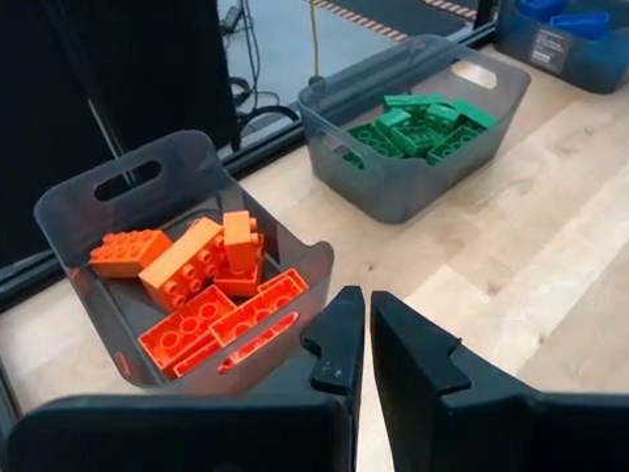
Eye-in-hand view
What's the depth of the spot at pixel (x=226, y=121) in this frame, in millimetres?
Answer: 1800 millimetres.
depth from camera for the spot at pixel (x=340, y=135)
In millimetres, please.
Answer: 352 millimetres.
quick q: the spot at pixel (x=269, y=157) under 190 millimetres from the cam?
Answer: No.
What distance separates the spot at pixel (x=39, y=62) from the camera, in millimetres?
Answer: 1166 millimetres.
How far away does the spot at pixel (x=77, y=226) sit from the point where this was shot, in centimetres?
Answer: 34.3 centimetres.
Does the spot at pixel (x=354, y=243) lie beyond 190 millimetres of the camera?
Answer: Yes.
